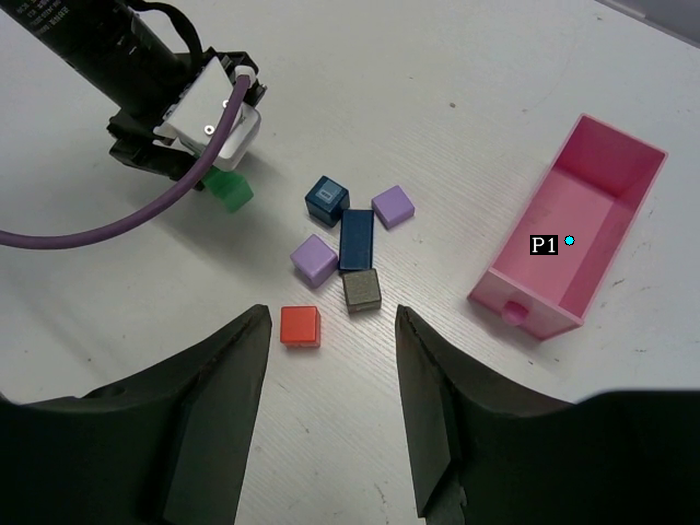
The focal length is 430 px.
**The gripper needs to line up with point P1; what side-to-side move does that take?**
Probably 0.21 metres right.

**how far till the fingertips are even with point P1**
I'd say 0.19 metres.

